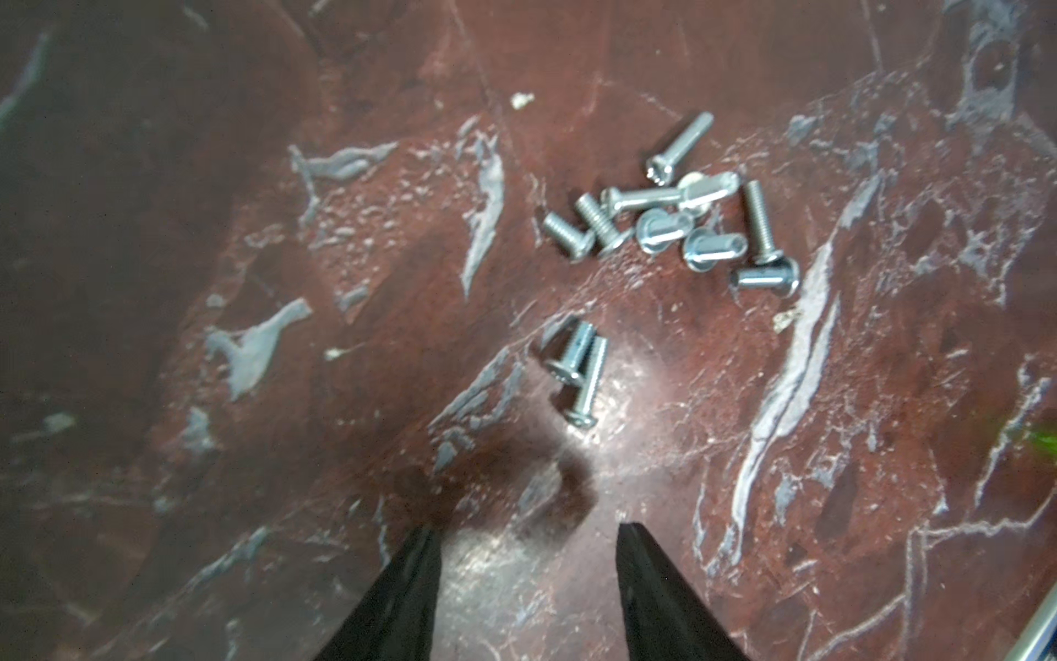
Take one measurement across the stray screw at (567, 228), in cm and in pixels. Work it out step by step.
True span ≈ 1.3 cm
Opposite edges: (553, 212), (588, 253)
Apparent span = √((588 − 553)² + (253 − 212)²) = 54 px
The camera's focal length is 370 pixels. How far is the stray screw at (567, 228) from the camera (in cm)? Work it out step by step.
Depth = focal length × true span ÷ apparent span = 370 × 1.3 ÷ 54 = 8.9 cm
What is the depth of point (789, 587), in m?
0.13
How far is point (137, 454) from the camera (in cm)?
8.3
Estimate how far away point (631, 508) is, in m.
0.11
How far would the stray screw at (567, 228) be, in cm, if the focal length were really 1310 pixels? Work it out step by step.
Depth = focal length × true span ÷ apparent span = 1310 × 1.3 ÷ 54 = 31.5 cm
